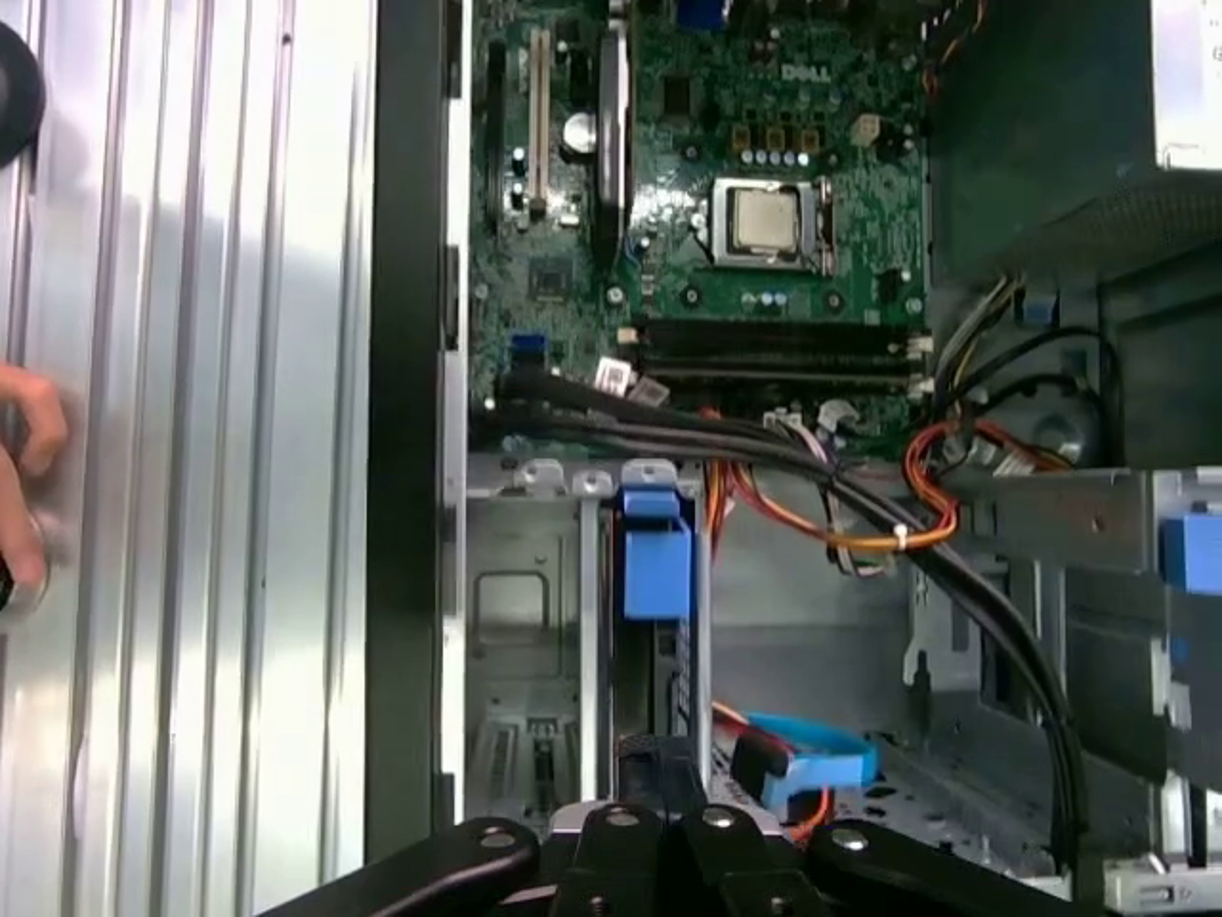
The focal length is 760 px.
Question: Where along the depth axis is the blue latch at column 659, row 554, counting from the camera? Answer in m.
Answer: The depth of the blue latch at column 659, row 554 is 0.233 m.

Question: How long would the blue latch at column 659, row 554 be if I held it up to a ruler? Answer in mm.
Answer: The longest measurement of the blue latch at column 659, row 554 is around 40 mm.

